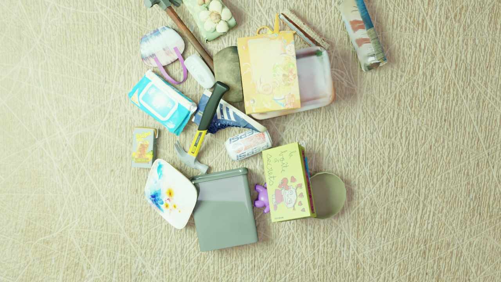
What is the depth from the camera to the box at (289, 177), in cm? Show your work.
Opposite edges: (283, 145), (293, 219)
True span parallel to the image plane ≈ 22.4 cm
Apparent span = √((293 - 283)² + (219 - 145)²) = 75 px
Focal length ≈ 360 px
Distance = focal length × true span / apparent span = 360 × 22.4 / 75 = 107.5 cm
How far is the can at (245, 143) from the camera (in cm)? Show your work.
Opposite edges: (227, 152), (269, 135)
True span parallel to the image plane ≈ 14.2 cm
Apparent span = √((269 - 227)² + (152 - 135)²) = 45 px
Distance = focal length × true span / apparent span = 360 × 14.2 / 45 = 113.6 cm
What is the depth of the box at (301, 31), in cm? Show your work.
Opposite edges: (281, 12), (326, 49)
True span parallel to the image plane ≈ 17.9 cm
Apparent span = √((326 - 281)² + (49 - 12)²) = 58 px
Distance = focal length × true span / apparent span = 360 × 17.9 / 58 = 111.1 cm
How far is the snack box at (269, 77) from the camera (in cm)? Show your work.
Opposite edges: (263, 34), (272, 111)
True span parallel to the image plane ≈ 20.5 cm
Apparent span = √((272 - 263)² + (111 - 34)²) = 78 px
Distance = focal length × true span / apparent span = 360 × 20.5 / 78 = 94.6 cm
